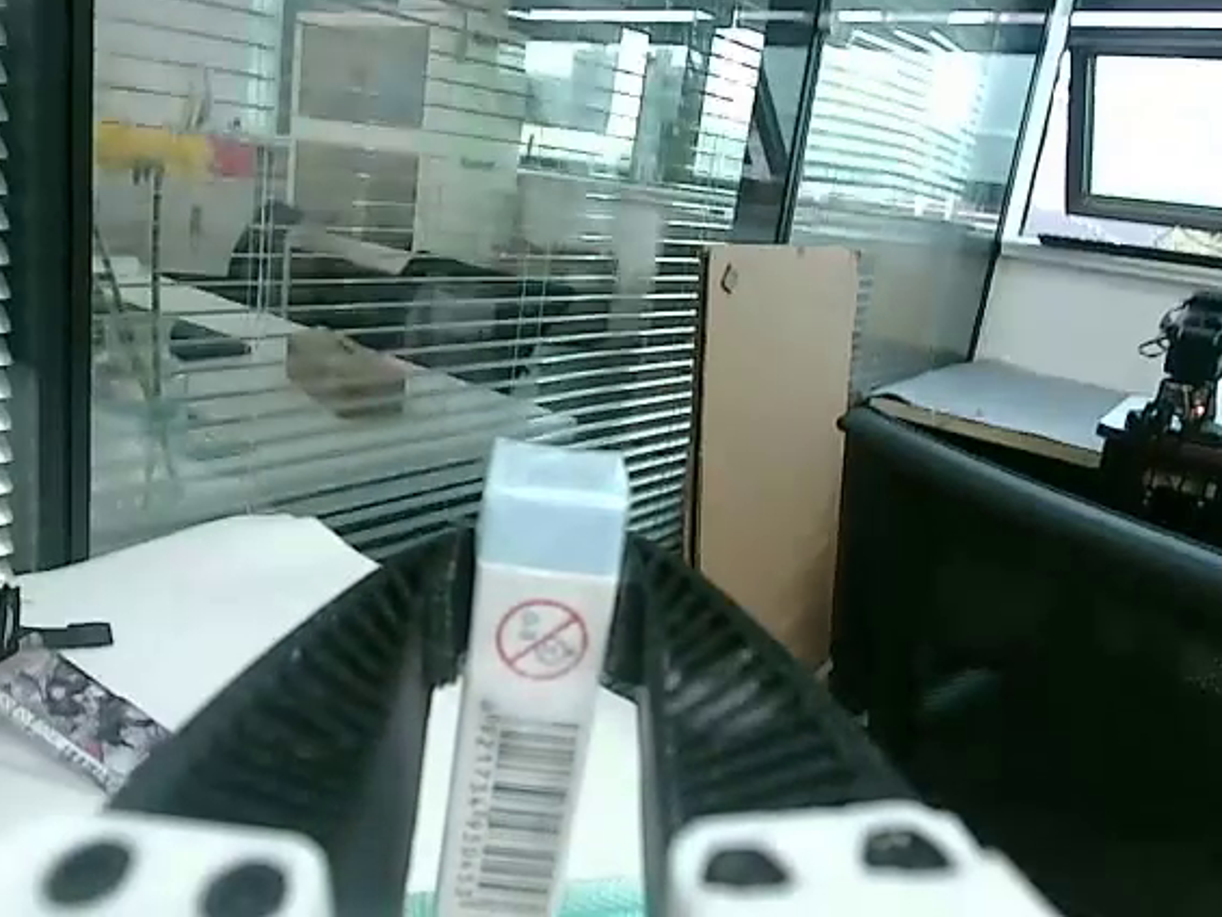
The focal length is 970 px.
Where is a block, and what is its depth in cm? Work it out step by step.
Pixel: (541, 710)
Opposite edges: (463, 678), (596, 693)
Apparent span = sqrt((596 - 463)^2 + (693 - 678)^2) = 134 px
Physical span ≈ 1.8 cm
Distance from the camera = focal length * physical span / apparent span = 970 * 1.8 / 134 = 13.0 cm
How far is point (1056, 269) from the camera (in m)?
2.178
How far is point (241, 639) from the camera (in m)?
0.642
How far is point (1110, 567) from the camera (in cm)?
50.9
